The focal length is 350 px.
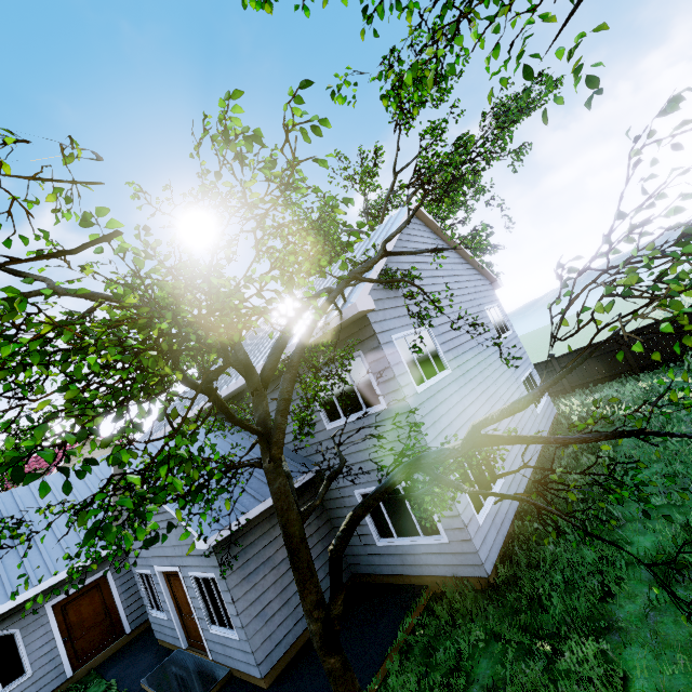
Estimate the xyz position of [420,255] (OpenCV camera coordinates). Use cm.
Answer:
(230, -280, 1074)

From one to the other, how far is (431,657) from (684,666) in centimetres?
347

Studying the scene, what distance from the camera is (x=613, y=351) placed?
15375mm

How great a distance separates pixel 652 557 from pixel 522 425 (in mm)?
5450

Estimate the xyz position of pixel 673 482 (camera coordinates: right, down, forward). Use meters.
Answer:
(2.23, 0.93, 2.36)

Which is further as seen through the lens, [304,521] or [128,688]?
[128,688]

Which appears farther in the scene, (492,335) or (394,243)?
(492,335)

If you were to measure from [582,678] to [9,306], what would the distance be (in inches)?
274

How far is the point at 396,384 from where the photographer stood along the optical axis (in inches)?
285

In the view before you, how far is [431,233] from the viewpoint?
487 inches

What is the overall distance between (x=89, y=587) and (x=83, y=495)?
3.42 metres

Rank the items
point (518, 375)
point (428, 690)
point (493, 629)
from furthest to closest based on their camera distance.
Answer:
point (518, 375) > point (493, 629) > point (428, 690)

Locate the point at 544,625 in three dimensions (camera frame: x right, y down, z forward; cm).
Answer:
(313, 441, 546)

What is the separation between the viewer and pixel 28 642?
10.1 metres

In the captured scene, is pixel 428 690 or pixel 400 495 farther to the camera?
pixel 428 690

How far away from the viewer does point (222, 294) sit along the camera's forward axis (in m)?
2.26

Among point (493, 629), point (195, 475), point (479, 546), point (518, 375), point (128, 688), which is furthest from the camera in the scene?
point (518, 375)

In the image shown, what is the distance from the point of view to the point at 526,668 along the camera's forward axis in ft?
15.7

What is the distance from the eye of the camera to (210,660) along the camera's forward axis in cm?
824

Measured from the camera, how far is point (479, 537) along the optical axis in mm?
7023

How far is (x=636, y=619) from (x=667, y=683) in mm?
961

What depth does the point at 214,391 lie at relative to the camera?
2330 millimetres

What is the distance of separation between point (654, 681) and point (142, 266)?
683cm
